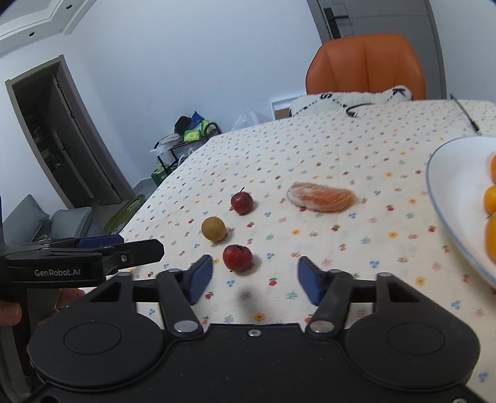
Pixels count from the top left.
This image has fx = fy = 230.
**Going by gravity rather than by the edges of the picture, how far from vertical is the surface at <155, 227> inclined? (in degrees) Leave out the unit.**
90

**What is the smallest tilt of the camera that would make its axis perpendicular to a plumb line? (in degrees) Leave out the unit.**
32

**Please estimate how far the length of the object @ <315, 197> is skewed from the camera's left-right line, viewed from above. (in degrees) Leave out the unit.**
30

